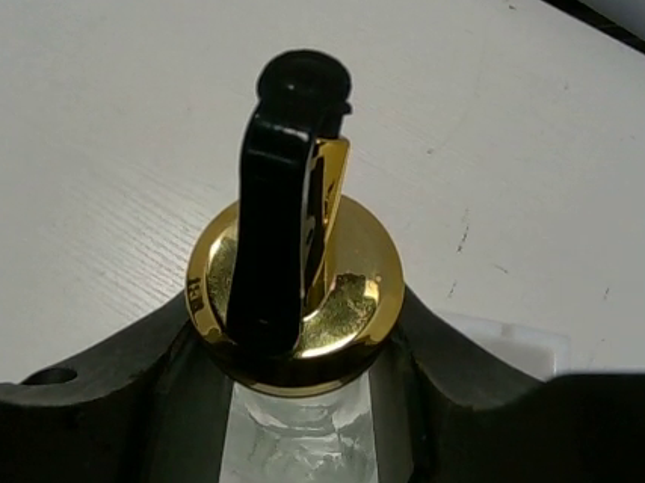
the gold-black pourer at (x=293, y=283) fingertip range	0.054m
